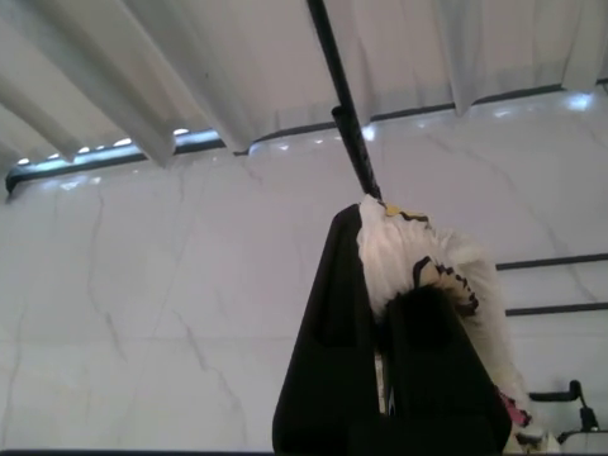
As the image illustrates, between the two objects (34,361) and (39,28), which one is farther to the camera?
(34,361)

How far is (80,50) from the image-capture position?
5.135 feet

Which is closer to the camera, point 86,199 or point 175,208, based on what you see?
point 175,208

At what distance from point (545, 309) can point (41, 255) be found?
207.4 centimetres

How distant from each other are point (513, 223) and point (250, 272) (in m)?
0.900

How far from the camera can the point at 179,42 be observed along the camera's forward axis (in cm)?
146.3

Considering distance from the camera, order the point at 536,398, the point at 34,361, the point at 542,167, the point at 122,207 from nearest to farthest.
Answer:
1. the point at 536,398
2. the point at 542,167
3. the point at 34,361
4. the point at 122,207

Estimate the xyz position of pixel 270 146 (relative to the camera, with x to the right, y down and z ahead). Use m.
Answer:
(-0.143, -0.359, 1.825)

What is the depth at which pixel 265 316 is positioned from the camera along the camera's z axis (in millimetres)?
1369

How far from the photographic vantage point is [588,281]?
1.063m

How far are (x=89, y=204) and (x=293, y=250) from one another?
1.173 meters

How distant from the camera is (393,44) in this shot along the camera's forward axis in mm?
1426

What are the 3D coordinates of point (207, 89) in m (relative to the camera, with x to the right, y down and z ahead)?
(-0.370, -0.535, 1.609)

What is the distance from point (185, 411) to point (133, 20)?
4.098 ft

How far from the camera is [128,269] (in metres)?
1.714

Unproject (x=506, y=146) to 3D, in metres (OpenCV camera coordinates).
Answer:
(0.715, -0.288, 1.401)

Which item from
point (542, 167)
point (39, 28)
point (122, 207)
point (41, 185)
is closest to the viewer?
point (542, 167)

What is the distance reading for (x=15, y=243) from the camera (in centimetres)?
208.4

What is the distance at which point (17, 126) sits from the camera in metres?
2.049

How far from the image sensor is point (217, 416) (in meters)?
1.235

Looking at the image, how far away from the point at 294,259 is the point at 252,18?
837 millimetres

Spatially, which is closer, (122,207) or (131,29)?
(131,29)

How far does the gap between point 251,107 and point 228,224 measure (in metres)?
0.512
